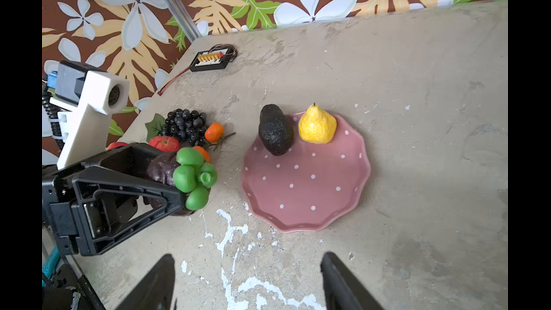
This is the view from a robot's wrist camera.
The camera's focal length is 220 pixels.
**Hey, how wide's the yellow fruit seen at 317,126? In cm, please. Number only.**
5.6

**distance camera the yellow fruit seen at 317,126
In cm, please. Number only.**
32.5

